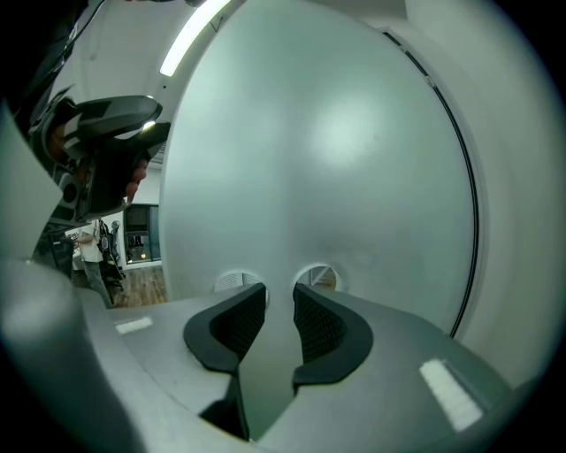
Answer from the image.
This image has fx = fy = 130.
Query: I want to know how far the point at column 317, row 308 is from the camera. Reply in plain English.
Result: The depth of the point at column 317, row 308 is 7.6 cm.
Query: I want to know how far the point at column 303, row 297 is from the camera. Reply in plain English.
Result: The depth of the point at column 303, row 297 is 9.1 cm.
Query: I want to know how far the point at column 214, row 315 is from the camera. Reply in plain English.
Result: The depth of the point at column 214, row 315 is 5.1 cm.
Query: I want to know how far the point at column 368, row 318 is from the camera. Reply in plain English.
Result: The depth of the point at column 368, row 318 is 5.6 cm.
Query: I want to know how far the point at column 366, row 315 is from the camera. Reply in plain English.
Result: The depth of the point at column 366, row 315 is 5.9 cm.
